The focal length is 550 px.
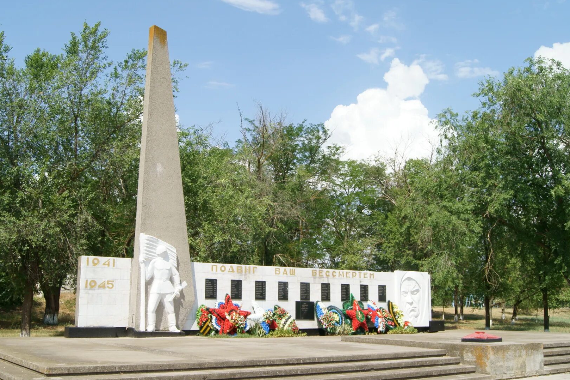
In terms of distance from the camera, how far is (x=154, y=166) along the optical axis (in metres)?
16.9

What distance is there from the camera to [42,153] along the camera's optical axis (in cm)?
2123

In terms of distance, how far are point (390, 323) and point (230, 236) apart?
28.5 feet

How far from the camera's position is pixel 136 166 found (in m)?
23.5

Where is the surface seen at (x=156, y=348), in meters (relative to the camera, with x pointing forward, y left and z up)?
(11.40, 2.70, -3.31)

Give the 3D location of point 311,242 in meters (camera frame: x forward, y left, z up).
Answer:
(36.49, -1.73, -3.48)

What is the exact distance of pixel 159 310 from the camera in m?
16.1

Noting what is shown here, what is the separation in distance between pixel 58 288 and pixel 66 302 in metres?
12.9

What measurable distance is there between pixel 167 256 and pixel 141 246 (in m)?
0.87

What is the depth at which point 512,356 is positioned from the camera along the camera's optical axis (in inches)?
475

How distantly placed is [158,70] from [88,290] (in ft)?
23.6

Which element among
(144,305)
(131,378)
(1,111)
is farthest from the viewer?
(1,111)

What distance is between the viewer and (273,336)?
18.1m

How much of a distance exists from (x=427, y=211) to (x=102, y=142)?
16.5m

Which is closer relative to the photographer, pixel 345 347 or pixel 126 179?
pixel 345 347

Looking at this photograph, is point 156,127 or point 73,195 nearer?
point 156,127

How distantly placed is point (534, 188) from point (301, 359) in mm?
20503

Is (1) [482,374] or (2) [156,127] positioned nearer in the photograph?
(1) [482,374]

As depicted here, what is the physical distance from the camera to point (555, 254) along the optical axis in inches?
1043

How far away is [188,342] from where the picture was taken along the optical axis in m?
13.8

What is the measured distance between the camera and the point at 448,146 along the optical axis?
94.1 feet

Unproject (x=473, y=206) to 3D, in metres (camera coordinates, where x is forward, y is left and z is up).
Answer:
(26.53, -8.98, -0.78)

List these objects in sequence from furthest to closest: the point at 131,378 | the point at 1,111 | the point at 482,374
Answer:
the point at 1,111 > the point at 482,374 > the point at 131,378
